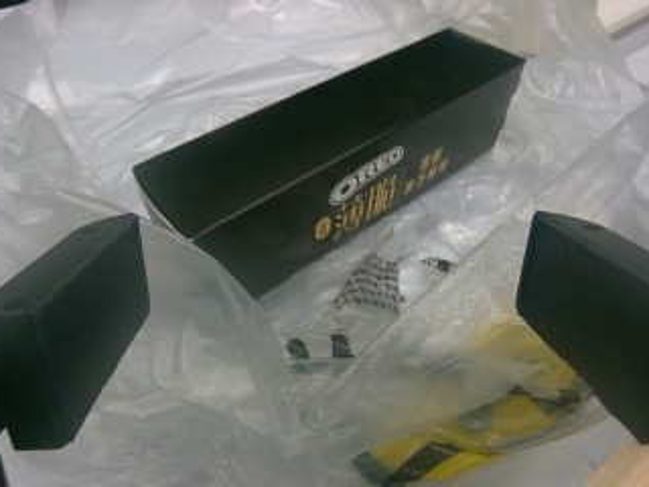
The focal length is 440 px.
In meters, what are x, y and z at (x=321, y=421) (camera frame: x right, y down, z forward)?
(-0.001, 0.045, 0.111)

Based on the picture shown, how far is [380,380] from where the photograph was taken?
12.2 centimetres

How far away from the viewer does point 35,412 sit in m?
0.063

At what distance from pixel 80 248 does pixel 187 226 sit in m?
0.071

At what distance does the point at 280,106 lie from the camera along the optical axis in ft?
0.628

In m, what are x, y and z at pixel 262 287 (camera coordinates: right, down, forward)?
(-0.026, 0.018, 0.185)

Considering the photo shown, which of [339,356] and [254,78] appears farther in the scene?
[254,78]

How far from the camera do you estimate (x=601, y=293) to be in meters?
0.080

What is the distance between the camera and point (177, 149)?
17.3 cm

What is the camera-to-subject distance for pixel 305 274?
195mm

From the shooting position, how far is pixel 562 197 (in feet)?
0.495

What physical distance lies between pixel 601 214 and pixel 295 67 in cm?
22.0

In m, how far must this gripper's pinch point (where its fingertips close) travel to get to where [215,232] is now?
0.057

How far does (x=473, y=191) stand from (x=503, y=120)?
4.6 centimetres

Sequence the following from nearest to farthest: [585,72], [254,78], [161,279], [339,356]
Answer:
[161,279] < [339,356] < [585,72] < [254,78]

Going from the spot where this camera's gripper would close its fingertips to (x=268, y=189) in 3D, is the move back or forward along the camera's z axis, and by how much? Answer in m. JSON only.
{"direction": "forward", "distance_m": 0.049}

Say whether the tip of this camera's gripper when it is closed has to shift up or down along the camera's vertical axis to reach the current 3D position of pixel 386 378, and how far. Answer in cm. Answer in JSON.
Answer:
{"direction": "down", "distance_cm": 3.5}

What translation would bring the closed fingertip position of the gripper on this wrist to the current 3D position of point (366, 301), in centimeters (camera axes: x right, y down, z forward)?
(1.0, 1.9, 5.1)

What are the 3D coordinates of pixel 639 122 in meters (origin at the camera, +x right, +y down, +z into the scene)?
(0.123, -0.047, 0.177)

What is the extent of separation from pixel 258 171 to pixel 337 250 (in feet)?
0.194

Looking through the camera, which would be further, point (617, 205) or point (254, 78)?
point (254, 78)

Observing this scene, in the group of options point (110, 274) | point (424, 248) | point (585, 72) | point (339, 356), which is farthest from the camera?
point (585, 72)

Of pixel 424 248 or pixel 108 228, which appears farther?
pixel 424 248

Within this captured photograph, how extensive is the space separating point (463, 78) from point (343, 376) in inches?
6.25

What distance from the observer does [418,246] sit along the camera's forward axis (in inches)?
8.31

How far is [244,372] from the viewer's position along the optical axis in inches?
4.63

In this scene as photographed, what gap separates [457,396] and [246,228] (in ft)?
0.292
